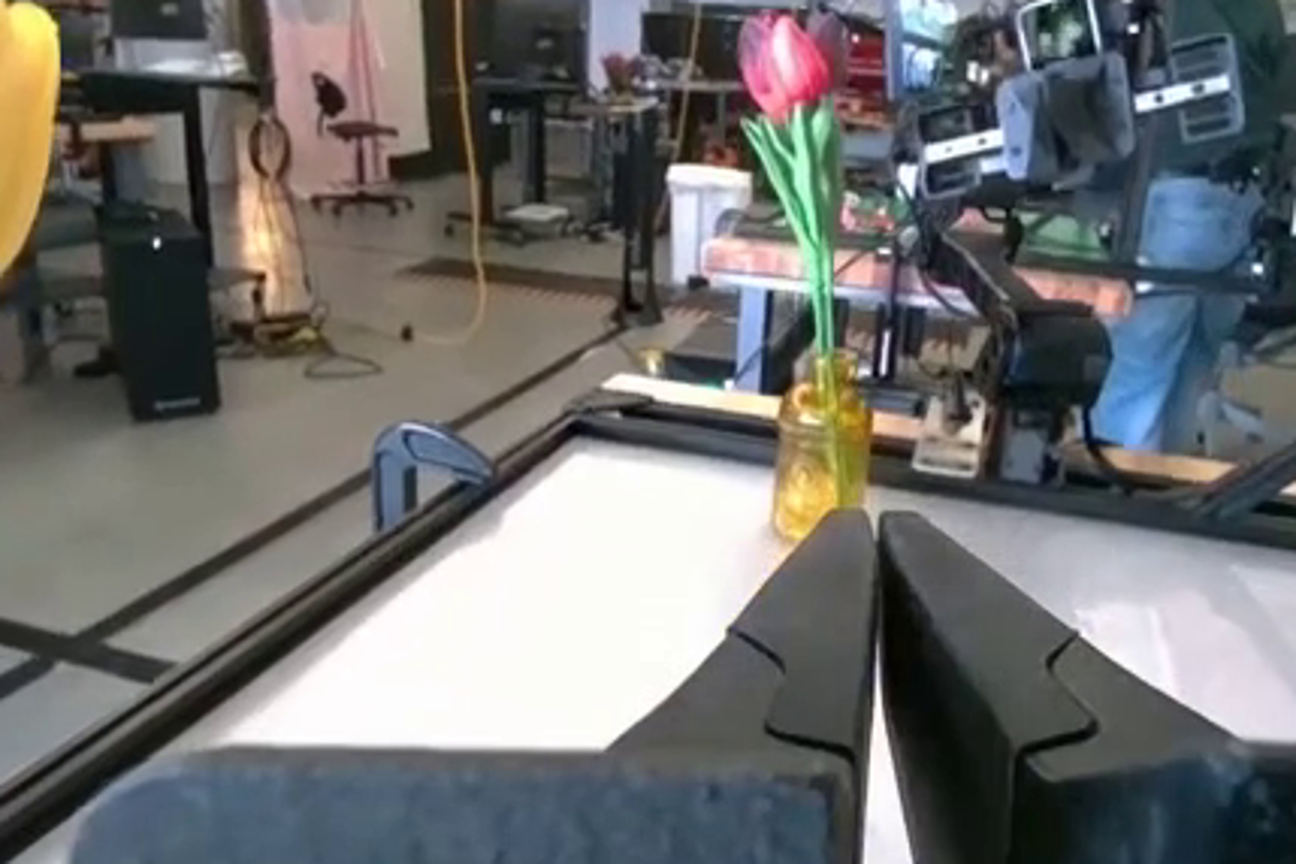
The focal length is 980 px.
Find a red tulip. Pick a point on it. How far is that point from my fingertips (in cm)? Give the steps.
Where the fingertips would meet: at (882, 563), depth ≈ 11.0 cm
Red tulip: at (780, 64), depth ≈ 53.0 cm
Forward = object depth - fingertip depth = 53.0 - 11.0 = 42.0 cm
Right of the fingertips ≈ -1.6 cm
Down from the fingertips ≈ -19.6 cm
Distance = √(forward² + right² + down²) = √(42.0² + (-1.6)² + (-19.6)²) = 46.4 cm
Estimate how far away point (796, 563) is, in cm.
9.0
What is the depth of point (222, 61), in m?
3.876
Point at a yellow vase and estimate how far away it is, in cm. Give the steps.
Position in the image: (823, 409)
Edges: (776, 443), (867, 447)
Size in the image = √((867 - 776)² + (447 - 443)²) = 91 px
Real size ≈ 6.0 cm
Depth = focal length · real size / size in the image = 980 · 6.0 / 91 = 64.6 cm
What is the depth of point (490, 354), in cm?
384.4
